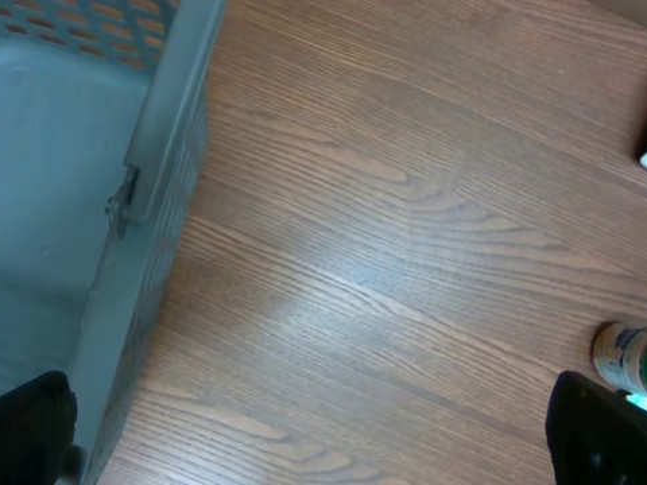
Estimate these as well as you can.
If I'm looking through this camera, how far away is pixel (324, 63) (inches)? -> 17.6in
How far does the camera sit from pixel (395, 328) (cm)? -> 44.4cm
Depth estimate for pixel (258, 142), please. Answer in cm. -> 43.4cm
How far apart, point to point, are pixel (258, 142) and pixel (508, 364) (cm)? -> 33.9cm
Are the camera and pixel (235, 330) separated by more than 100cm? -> no
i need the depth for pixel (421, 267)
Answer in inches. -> 17.7in
